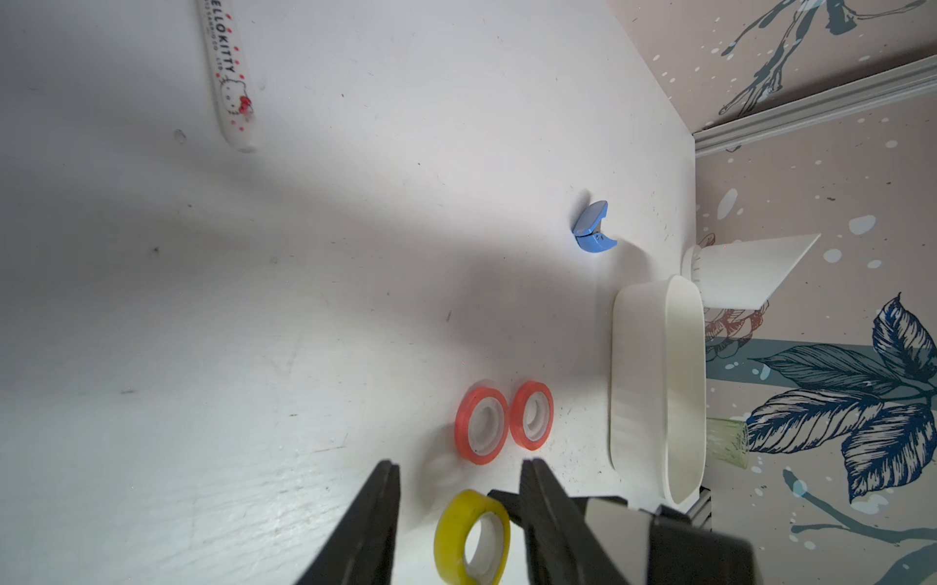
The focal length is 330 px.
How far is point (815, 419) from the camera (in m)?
0.60
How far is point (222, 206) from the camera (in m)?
0.15
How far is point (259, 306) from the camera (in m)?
0.16
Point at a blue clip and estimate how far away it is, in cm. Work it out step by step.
Location: (593, 242)
Opposite edges: (587, 207), (598, 252)
Span in pixels = √((598 - 587)² + (252 - 207)²) = 46 px
Real span ≈ 4.9 cm
Depth = focal length · real span / span in pixels = 330 · 4.9 / 46 = 35.2 cm
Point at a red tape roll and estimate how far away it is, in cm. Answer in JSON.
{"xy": [532, 407], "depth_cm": 29.9}
